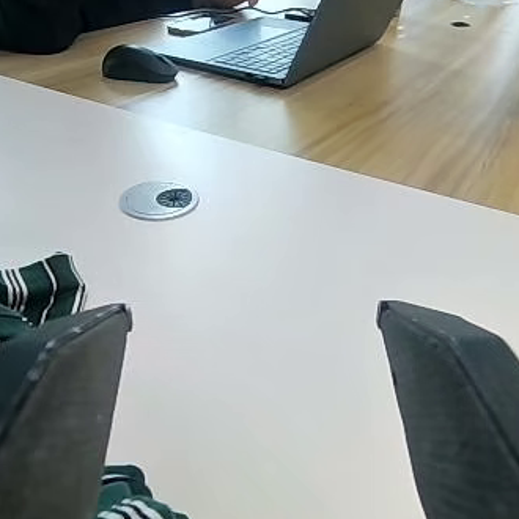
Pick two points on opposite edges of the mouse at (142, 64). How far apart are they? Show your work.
Physical size ≈ 9.9 cm
Edge pixels: (103, 61), (178, 68)
Apparent size = √((178 - 103)² + (68 - 61)²) = 75 px
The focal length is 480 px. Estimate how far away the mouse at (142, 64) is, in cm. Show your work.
Depth = focal length · physical size / apparent size = 480 · 9.9 / 75 = 63.4 cm
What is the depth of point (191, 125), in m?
0.513
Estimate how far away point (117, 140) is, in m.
0.460
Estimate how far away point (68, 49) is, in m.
0.744
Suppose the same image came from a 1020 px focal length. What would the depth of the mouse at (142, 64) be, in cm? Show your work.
Depth = focal length · physical size / apparent size = 1020 · 9.9 / 75 = 134.6 cm
